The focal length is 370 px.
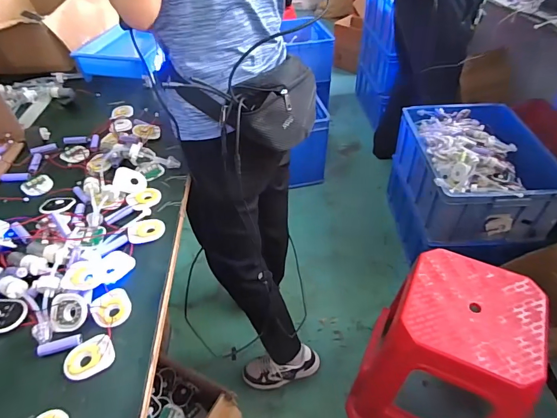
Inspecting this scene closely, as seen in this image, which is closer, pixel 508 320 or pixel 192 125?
pixel 192 125

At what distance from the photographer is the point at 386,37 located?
1.77 metres

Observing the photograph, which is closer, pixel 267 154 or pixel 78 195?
pixel 78 195

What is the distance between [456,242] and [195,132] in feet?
2.95

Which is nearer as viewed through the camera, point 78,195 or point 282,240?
point 78,195

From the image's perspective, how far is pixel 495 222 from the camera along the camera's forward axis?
3.749 feet

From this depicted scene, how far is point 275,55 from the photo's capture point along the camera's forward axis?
739 millimetres

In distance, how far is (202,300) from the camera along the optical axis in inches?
54.37

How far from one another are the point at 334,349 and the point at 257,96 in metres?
0.86

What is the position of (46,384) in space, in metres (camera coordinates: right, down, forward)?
(-0.282, 0.213, 0.457)

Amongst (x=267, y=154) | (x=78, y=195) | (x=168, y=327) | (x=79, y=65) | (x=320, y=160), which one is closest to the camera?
(x=78, y=195)

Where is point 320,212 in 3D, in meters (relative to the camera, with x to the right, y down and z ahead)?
(0.180, 0.013, 1.628)

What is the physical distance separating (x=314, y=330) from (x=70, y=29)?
1.15m

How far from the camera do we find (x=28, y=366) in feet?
1.54

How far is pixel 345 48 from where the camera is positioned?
98.11 inches

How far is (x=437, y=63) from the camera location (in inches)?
52.98

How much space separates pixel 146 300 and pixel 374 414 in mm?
774

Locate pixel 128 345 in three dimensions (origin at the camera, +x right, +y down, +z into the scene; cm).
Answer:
(-19.4, 17.6, 48.3)

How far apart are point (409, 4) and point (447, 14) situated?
13.9cm

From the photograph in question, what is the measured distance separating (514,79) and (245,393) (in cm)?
183.2

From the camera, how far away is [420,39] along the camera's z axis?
1327 millimetres

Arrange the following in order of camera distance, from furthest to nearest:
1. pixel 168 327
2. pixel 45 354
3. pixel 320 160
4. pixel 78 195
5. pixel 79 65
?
pixel 320 160
pixel 168 327
pixel 79 65
pixel 78 195
pixel 45 354

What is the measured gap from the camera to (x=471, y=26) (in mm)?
1274
